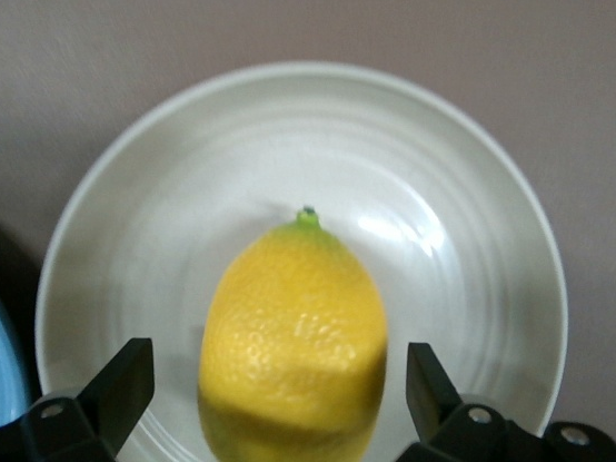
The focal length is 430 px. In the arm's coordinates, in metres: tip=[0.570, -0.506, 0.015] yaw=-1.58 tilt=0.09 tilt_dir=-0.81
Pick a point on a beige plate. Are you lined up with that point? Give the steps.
Beige plate: pixel (449, 207)
Going straight down, the gripper lands at: (281, 362)
Offset right in the image ≈ 0.067 m
Offset up in the image ≈ 0.058 m
Image right, in the arm's axes = (cos(yaw), sin(yaw)) = (cos(-1.58), sin(-1.58)) = (-0.009, -1.000)
Image up, in the arm's axes = (-sin(yaw), cos(yaw)) = (1.000, -0.009)
Move = offset right × image right + offset up × image up = 0.067 × (-0.009, -1.000) + 0.058 × (1.000, -0.009) = (0.057, -0.068) m
New position = tip + move = (0.570, -0.506) + (0.057, -0.068) = (0.627, -0.574) m
Distance to move = √(0.057² + (-0.068)²) = 0.089 m
Lined up (within 0.02 m)? 0.089 ≥ 0.02, so no
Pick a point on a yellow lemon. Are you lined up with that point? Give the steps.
Yellow lemon: pixel (295, 341)
Going straight down, the gripper lands at: (281, 362)
Offset right in the image ≈ 0.005 m
Offset up in the image ≈ 0.022 m
Image right, in the arm's axes = (cos(yaw), sin(yaw)) = (cos(-1.58), sin(-1.58)) = (-0.009, -1.000)
Image up, in the arm's axes = (-sin(yaw), cos(yaw)) = (1.000, -0.009)
Move = offset right × image right + offset up × image up = 0.005 × (-0.009, -1.000) + 0.022 × (1.000, -0.009) = (0.022, -0.005) m
New position = tip + move = (0.570, -0.506) + (0.022, -0.005) = (0.592, -0.511) m
Distance to move = √(0.022² + (-0.005)²) = 0.023 m
Lined up (within 0.02 m)? 0.023 ≥ 0.02, so no
